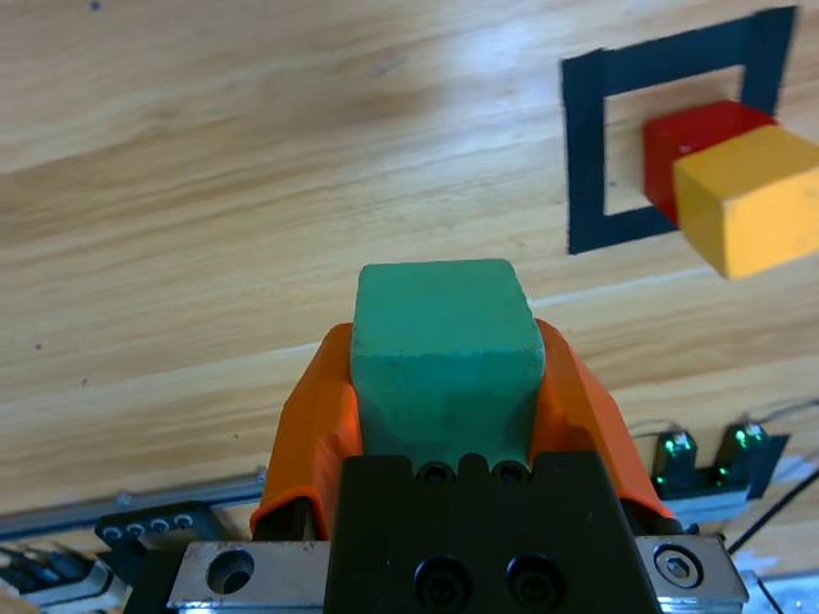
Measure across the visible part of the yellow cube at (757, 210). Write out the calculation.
True span ≈ 5.4 cm
Endpoints: (732, 139), (777, 264)
Span in the image = √((777 − 732)² + (264 − 139)²) = 133 px
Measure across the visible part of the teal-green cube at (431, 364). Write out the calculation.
True span ≈ 4.1 cm
Endpoints: (352, 369), (544, 359)
Span in the image = √((544 − 352)² + (369 − 359)²) = 192 px
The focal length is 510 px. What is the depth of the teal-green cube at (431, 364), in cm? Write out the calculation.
Depth = focal length × true span / span in the image = 510 × 4.1 / 192 = 10.9 cm
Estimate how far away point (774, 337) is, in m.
0.326
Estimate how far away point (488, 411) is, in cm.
11.3
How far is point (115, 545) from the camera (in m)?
0.404
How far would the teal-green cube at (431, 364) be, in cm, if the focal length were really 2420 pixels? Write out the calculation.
Depth = focal length × true span / span in the image = 2420 × 4.1 / 192 = 51.7 cm
